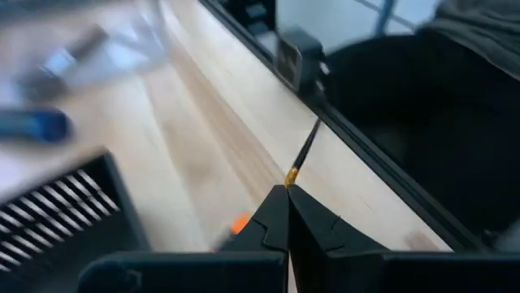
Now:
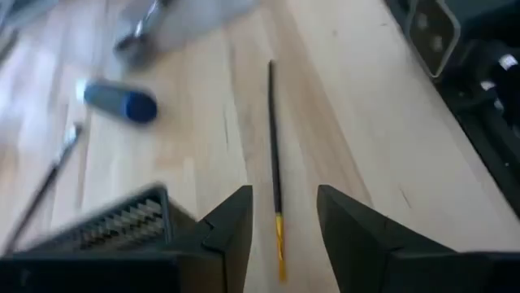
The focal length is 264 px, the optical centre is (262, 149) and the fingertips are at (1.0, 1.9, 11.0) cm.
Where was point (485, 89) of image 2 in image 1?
[321, 89]
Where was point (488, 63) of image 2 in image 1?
[317, 71]
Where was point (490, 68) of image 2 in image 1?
[319, 75]
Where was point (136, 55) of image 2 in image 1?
[47, 92]
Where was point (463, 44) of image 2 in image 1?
[304, 63]
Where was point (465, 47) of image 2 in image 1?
[305, 65]
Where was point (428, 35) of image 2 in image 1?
[287, 64]
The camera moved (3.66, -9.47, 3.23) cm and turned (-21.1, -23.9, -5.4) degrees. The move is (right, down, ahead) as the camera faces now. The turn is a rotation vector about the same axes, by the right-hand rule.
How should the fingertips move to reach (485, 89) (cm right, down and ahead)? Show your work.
Match in image 1: (321, 89)
Lens distortion: small
With the camera's turn undone = (321, 89) rotated by (21.1, 23.9, 5.4) degrees = (502, -47)
Parallax in y = -47 - 89 = -136 px
Pixels from centre = -47 - 149 = -196 px
Depth = (focal length * move down - pixels from centre * move ahead) / parallax = (264 * (-9.47) - (-196) * 3.23) / (-136) = (-2500.08 - (-633.08)) / (-136) = -1867 / (-136) = 13.7 cm
Right of the camera = (x - centre x) * depth / focal length = (485 - 262) * 13.7 / 264 = 11.6 cm
Down from the camera = (y - centre y) * depth / focal length = (89 - 149) * 13.7 / 264 = -3.1 cm
From the fingertips = (right, down, depth) - fingertips = (11.6, -3.1, 13.7) - (1.0, 1.9, 11.0) = (10.6, -5.0, 2.7) cm
Between the fingers? no
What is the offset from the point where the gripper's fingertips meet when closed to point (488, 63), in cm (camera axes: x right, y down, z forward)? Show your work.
Match in image 1: (317, 71)
Lens distortion: small
With the camera's turn undone = (317, 71) rotated by (21.1, 23.9, 5.4) degrees = (504, -79)
Parallax in y = -79 - 63 = -142 px
Pixels from centre = -79 - 149 = -228 px
Depth = (focal length * move down - pixels from centre * move ahead) / parallax = (264 * (-9.47) - (-228) * 3.23) / (-142) = (-2500.08 - (-736.44)) / (-142) = -1763.64 / (-142) = 12.4 cm
Right of the camera ~ 10.8 cm
Down from the camera ~ -4.1 cm
From the fingertips = (right, down, depth) - fingertips = (10.8, -4.1, 12.4) - (1.0, 1.9, 11.0) = (9.8, -6.0, 1.4) cm
Between the fingers? no
